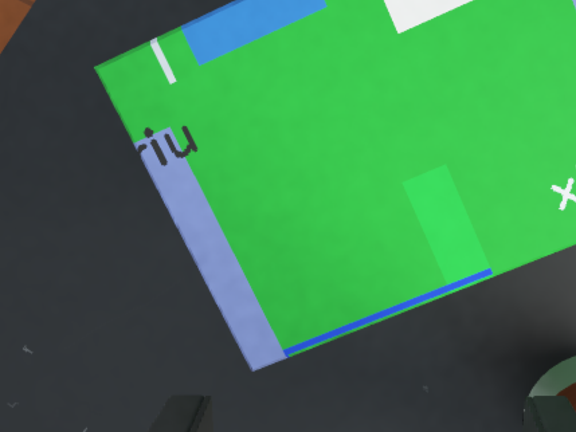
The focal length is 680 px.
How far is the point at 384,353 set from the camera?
0.765ft

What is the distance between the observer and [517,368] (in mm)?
227

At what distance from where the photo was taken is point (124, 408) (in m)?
0.26

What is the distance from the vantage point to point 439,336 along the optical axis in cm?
22.8

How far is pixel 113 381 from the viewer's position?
0.25m

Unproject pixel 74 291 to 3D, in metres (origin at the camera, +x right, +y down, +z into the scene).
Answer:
(-0.072, 0.026, 0.246)

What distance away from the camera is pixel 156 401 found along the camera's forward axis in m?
0.25

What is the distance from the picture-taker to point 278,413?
24.6cm

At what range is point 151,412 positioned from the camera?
10.01 inches

